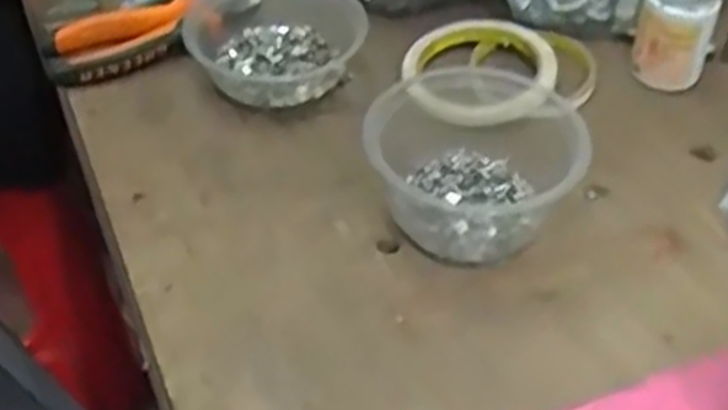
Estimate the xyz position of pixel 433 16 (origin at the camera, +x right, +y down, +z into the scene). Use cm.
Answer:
(4.9, -13.3, 69.0)

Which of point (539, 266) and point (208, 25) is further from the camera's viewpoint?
point (208, 25)

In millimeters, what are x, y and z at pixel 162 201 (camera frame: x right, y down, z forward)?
(-112, -2, 541)

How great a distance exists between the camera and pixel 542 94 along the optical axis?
1.984 ft

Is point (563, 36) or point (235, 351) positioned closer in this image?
point (235, 351)

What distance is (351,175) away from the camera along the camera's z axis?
0.56 m

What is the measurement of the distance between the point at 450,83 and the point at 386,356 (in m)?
0.17

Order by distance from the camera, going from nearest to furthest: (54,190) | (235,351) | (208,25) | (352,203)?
(235,351), (352,203), (208,25), (54,190)

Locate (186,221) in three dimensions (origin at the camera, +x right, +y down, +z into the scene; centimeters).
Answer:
(-9.7, 0.9, 53.2)

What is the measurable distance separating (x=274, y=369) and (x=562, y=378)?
13.7 cm

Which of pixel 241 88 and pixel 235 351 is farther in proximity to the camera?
pixel 241 88

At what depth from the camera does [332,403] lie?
0.46m

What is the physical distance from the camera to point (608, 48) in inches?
25.39

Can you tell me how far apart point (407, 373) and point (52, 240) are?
669 mm

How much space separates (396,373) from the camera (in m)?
0.47

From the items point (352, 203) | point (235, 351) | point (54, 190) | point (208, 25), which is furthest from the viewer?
point (54, 190)

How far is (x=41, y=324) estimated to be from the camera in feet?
3.67

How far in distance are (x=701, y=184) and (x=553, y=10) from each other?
0.524 ft

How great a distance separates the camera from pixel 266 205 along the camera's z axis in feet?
1.79

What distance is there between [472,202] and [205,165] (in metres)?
0.15

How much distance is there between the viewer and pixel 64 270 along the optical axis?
3.529ft

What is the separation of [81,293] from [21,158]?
0.707ft

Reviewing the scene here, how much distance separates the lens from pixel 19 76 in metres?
0.89
